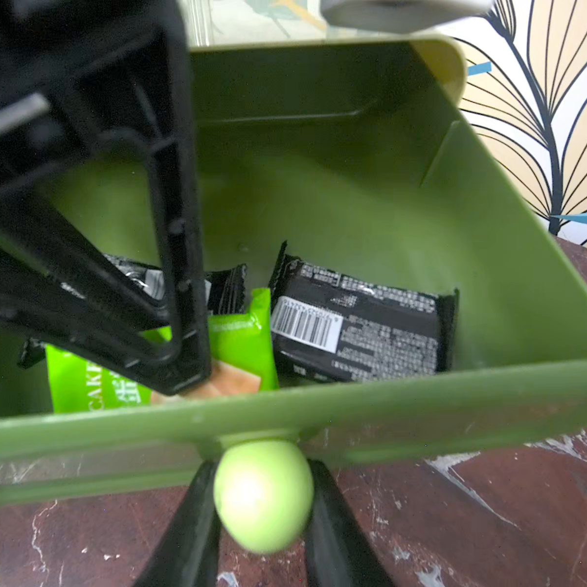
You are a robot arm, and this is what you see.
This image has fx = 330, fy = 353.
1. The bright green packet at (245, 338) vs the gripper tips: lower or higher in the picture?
higher
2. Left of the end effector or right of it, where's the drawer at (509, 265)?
right
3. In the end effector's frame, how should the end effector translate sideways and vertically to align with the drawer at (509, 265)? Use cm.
right by 9.2 centimetres, then up by 4.0 centimetres
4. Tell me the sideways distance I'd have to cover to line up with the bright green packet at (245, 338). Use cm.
left by 0.6 centimetres
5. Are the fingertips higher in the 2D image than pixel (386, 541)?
yes
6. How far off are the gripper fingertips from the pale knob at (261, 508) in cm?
~3.2 centimetres
